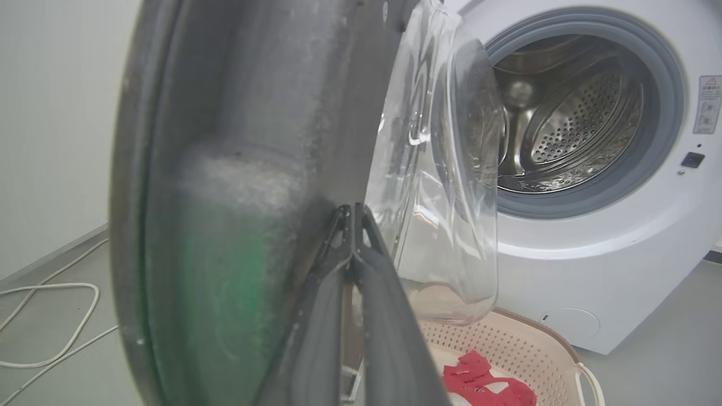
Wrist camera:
Estimate how far from the lens pixel (x=484, y=34) is.
Answer: Roughly 0.421 m.
Which one is less deep in the scene, pixel (x=48, y=241) or pixel (x=616, y=318)?
Answer: Pixel (x=616, y=318), by the look of it.
Which is farther from the spot the photo was taken from, pixel (x=608, y=159) or pixel (x=67, y=363)?
Answer: The more distant is pixel (x=67, y=363).
If you measured from the camera, would pixel (x=73, y=256) or pixel (x=118, y=383) be closer?
Answer: That's pixel (x=118, y=383).
I need the actual distance from pixel (x=48, y=241) to pixel (x=608, y=159), not the on-screen one.
Answer: My estimate is 1.452 m.
